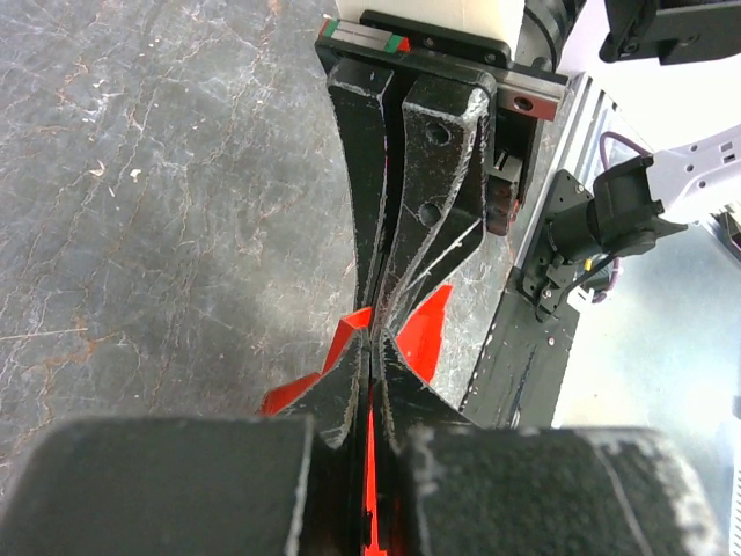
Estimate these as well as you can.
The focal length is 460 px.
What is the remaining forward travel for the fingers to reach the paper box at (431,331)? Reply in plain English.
About 8.5 centimeters along the axis.
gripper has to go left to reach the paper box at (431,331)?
Nope
